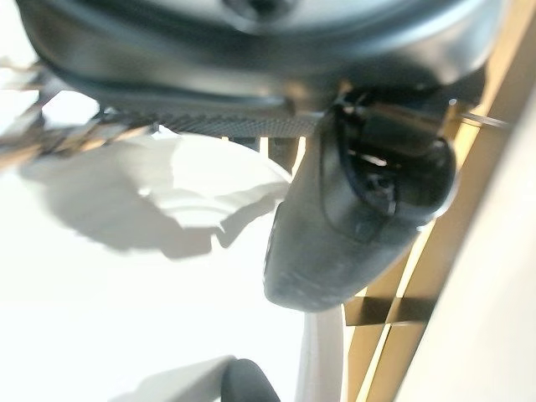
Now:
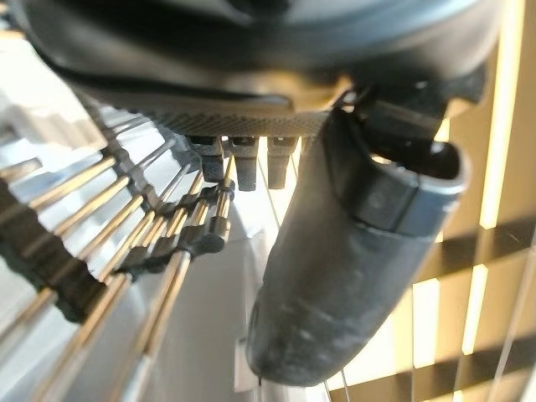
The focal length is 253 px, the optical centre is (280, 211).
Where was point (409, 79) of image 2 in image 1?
on the gripper
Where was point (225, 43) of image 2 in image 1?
on the gripper
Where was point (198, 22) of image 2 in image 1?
on the gripper
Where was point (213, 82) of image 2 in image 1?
on the gripper
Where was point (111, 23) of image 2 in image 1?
on the gripper
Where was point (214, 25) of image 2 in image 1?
on the gripper
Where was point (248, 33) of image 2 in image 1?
on the gripper
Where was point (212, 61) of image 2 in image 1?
on the gripper
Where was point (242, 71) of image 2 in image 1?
on the gripper
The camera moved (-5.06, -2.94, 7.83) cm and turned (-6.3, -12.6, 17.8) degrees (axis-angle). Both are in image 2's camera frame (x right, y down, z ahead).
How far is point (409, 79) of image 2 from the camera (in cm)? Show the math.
In image 1: it moves with the camera, so can't triangulate
Estimated depth ~ 5.0 cm
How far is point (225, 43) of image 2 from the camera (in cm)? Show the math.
In image 1: it moves with the camera, so can't triangulate
Estimated depth ~ 4.6 cm
